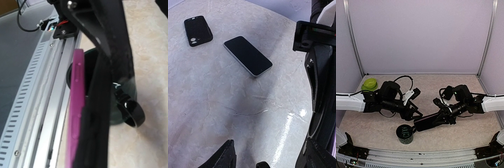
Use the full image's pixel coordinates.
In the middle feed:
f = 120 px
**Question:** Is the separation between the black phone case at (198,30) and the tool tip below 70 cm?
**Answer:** yes

